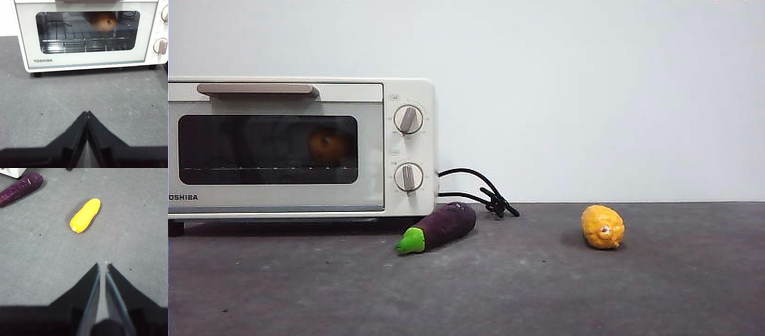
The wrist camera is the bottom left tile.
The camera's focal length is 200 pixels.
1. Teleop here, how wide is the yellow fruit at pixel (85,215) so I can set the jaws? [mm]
about 42 millimeters
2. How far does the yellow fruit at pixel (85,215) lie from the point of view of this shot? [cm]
about 52.1 centimeters
